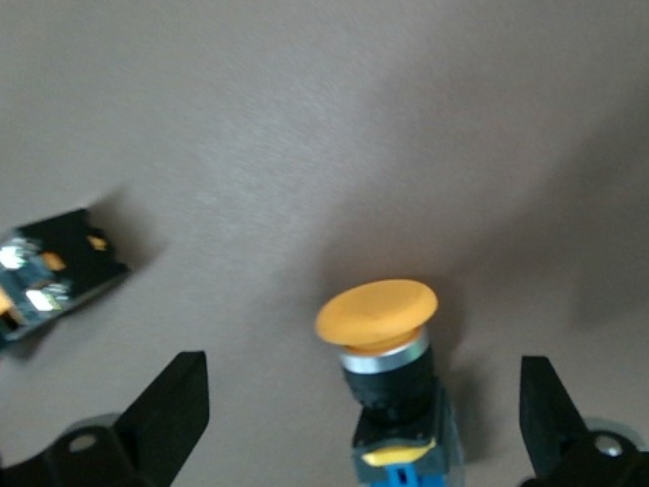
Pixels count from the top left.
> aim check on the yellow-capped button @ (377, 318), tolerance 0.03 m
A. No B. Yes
B
